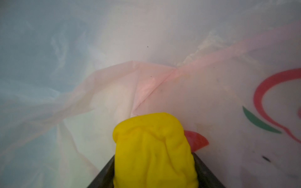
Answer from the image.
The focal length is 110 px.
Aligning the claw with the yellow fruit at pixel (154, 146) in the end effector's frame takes 0.1 inches right and 0.9 inches up.
